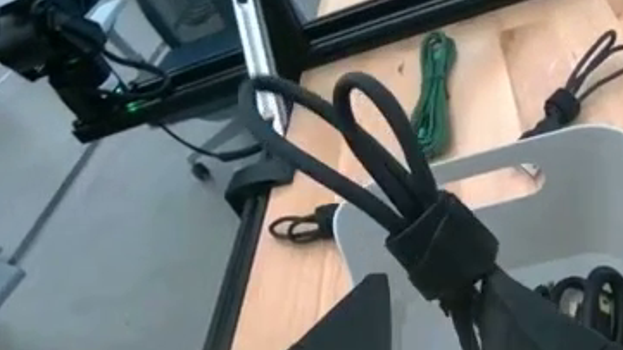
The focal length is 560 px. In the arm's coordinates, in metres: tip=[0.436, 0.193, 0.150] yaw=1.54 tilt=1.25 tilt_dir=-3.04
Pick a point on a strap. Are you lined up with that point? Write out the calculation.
Strap: at (442, 252)
Going straight down, the gripper lands at: (439, 295)
Error right in the image ≈ 0.003 m
Error up in the image ≈ 0.004 m
Image right, in the arm's axes = (cos(yaw), sin(yaw)) = (cos(1.54), sin(1.54)) = (0.031, 1.000)
Image up, in the arm's axes = (-sin(yaw), cos(yaw)) = (-1.000, 0.031)
Move = error right * image right + error up * image up = 0.003 * (0.031, 1.000) + 0.004 * (-1.000, 0.031) = (-0.004, 0.003) m
New position = tip + move = (0.436, 0.193) + (-0.004, 0.003) = (0.432, 0.196) m
Distance to move = sqrt((-0.004)^2 + 0.003^2) = 0.005 m
Lined up (within 0.02 m)? 0.005 < 0.02, so yes
